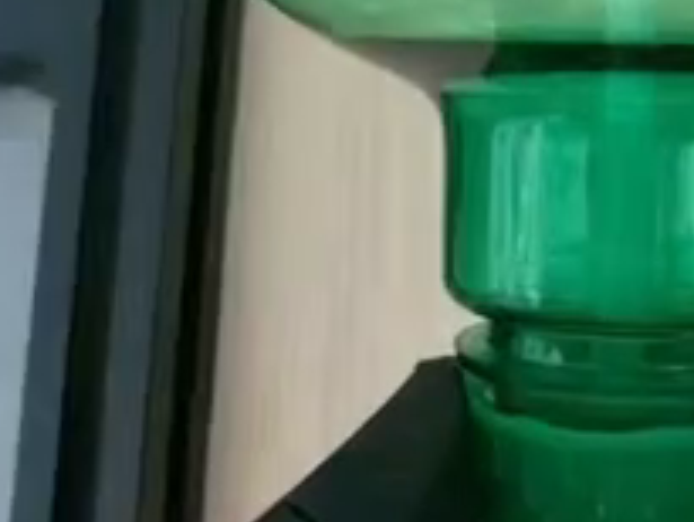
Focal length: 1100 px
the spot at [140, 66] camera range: 15.7 centimetres
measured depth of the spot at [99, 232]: 15.6 centimetres
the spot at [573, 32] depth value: 7.7 centimetres
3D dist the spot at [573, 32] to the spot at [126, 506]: 10.1 centimetres
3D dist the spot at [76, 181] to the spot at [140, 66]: 1.8 centimetres
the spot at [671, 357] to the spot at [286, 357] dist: 9.0 centimetres
